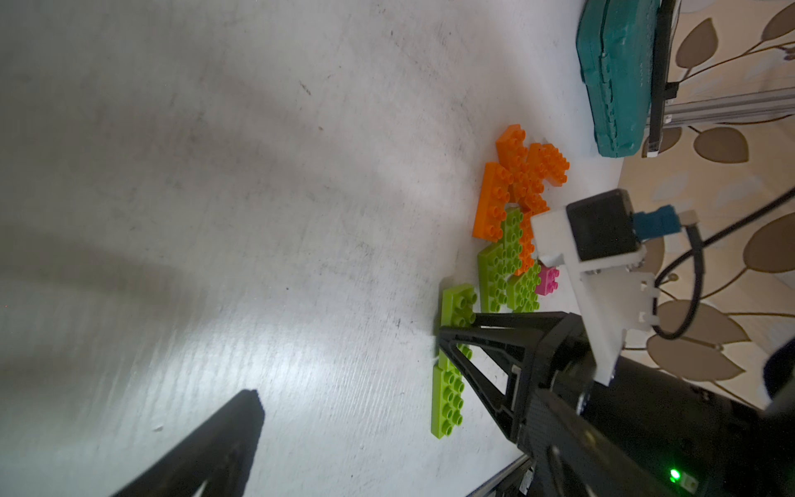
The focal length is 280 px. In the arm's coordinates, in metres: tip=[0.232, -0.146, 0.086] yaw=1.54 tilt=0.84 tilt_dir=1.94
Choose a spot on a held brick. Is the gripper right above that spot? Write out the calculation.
Held brick: at (458, 305)
Going straight down, the gripper lands at: (296, 332)
Error right in the image ≈ 0.127 m
Error up in the image ≈ -0.017 m, after correcting for the viewing angle (in raw pixels, the point is above the landing spot)
Image right, in the arm's axes = (cos(yaw), sin(yaw)) = (cos(1.54), sin(1.54)) = (0.031, 1.000)
Image up, in the arm's axes = (-sin(yaw), cos(yaw)) = (-1.000, 0.031)
Move = error right × image right + error up × image up = 0.127 × (0.031, 1.000) + (-0.017) × (-1.000, 0.031) = (0.021, 0.126) m
Goal = tip + move = (0.232, -0.146) + (0.021, 0.126) = (0.253, -0.020) m
Distance to move = √(0.021² + 0.126²) = 0.128 m
Lined up (within 0.02 m)? 0.128 ≥ 0.02, so no
